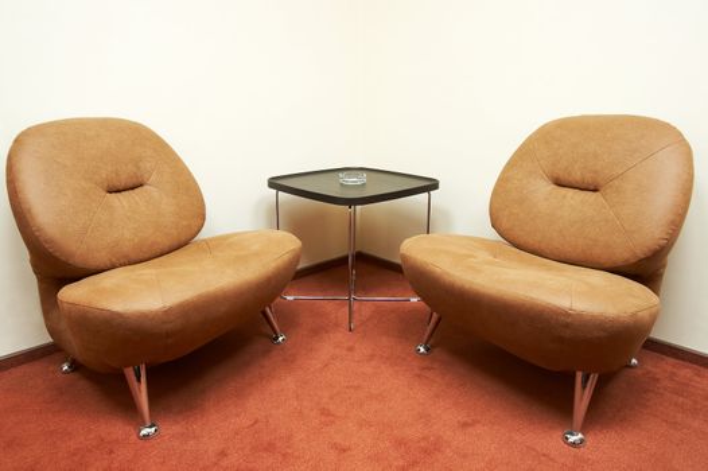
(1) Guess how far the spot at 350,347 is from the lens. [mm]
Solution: About 1813 mm.
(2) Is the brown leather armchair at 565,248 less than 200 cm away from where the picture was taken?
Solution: Yes.
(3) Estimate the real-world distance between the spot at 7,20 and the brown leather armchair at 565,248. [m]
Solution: Looks like 1.591 m.
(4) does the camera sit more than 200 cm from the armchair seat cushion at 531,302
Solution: No.
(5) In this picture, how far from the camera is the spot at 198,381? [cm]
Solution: Close to 162.2 cm.
